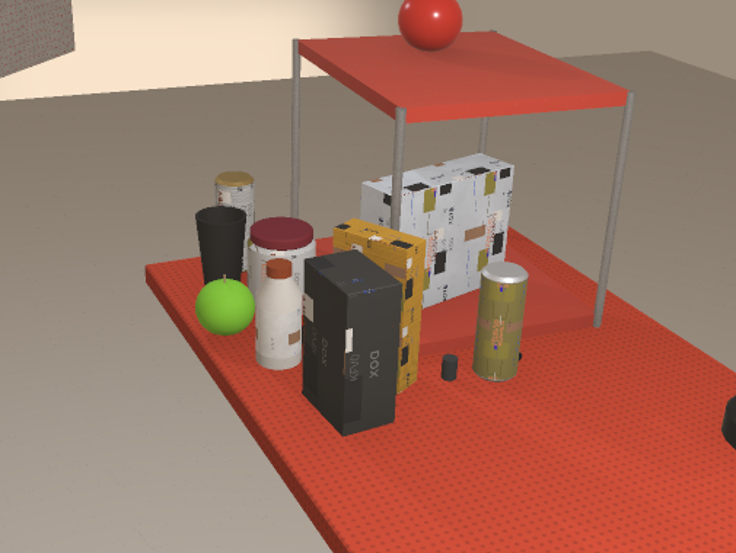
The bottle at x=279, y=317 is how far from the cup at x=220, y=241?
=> ~0.20m
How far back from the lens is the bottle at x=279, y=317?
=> ~1.20m
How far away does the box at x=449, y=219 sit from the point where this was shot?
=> ~1.32m
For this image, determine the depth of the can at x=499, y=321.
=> ~1.18m
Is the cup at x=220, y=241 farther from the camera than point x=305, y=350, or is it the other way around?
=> the cup at x=220, y=241
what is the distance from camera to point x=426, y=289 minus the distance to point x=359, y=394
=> ~0.25m
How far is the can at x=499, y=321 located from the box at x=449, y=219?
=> ~0.19m
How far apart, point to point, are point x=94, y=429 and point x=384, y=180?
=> ~1.71m
